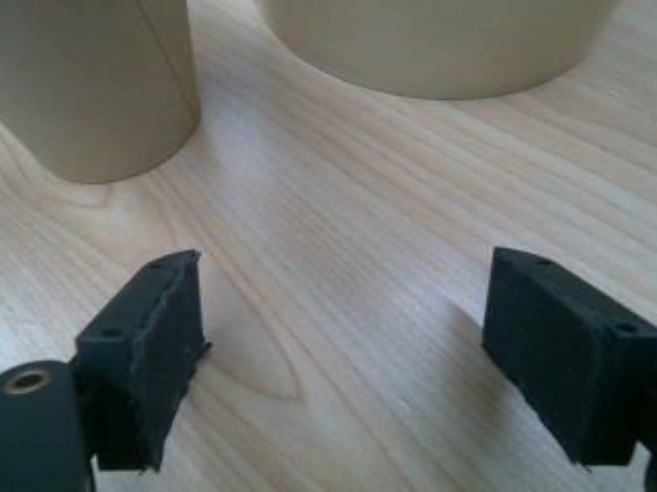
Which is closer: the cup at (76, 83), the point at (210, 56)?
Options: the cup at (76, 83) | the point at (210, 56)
the cup at (76, 83)
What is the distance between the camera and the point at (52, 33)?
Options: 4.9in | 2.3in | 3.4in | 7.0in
3.4in
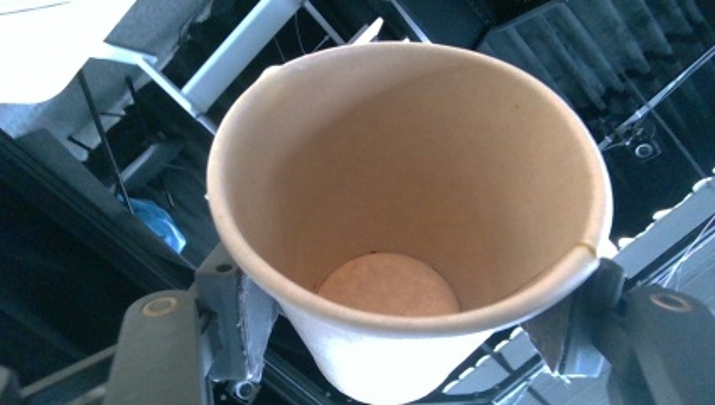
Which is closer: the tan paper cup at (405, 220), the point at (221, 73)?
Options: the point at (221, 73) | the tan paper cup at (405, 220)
the tan paper cup at (405, 220)
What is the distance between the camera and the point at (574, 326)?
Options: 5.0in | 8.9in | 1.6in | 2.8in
2.8in
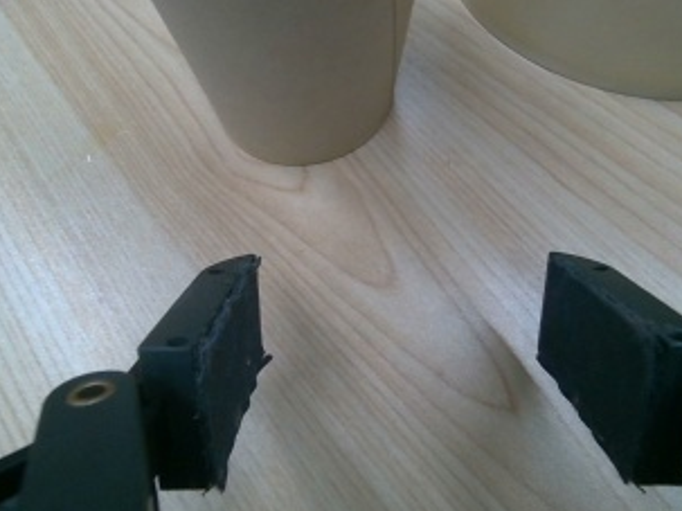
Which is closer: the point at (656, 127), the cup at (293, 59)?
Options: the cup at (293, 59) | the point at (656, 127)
the cup at (293, 59)
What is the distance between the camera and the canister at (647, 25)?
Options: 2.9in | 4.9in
4.9in
